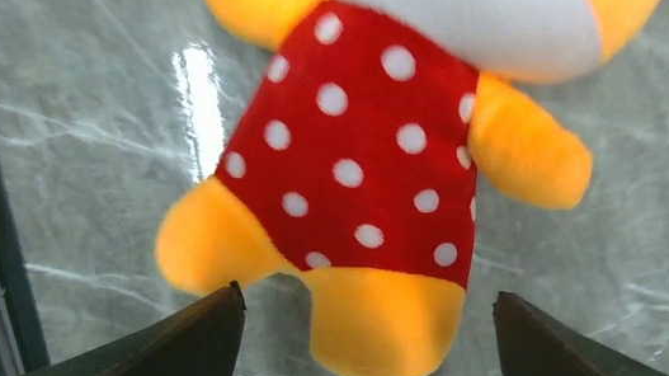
**how much to nudge the hand left or right for the yellow leg near (382, 324)
Use mm. Roughly is fine. Just the number. Use signs: + is right.**
+4

**Robot, is the yellow toy under 20 millimeters from your finger tips? Answer yes or no.**
No.

